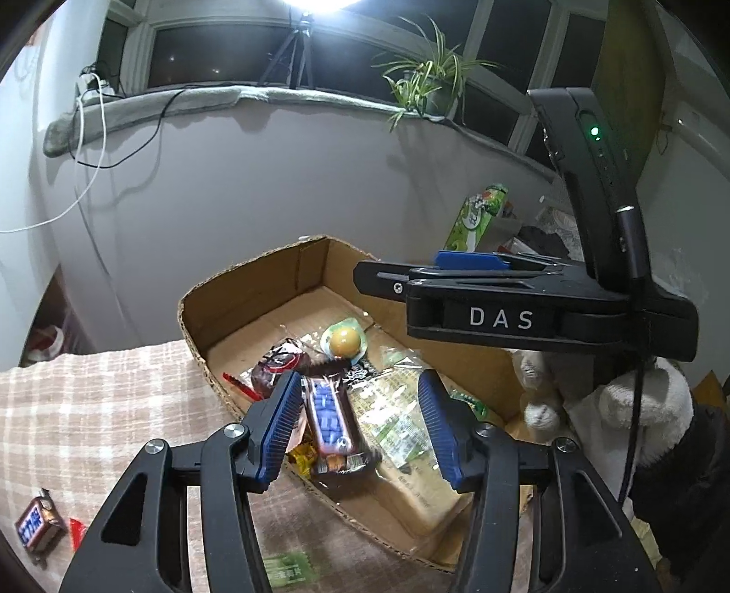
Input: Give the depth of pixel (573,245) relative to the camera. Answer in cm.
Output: It's roughly 91.7 centimeters from the lens.
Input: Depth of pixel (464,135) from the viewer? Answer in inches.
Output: It's about 24.6 inches away.
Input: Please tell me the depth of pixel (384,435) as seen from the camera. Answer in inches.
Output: Somewhere near 6.3 inches.
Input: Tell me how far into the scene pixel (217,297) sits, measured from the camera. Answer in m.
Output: Maybe 0.198 meters.
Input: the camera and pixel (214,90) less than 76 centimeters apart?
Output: Yes.
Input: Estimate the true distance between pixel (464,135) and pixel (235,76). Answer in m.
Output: Around 0.972 meters, point to point.
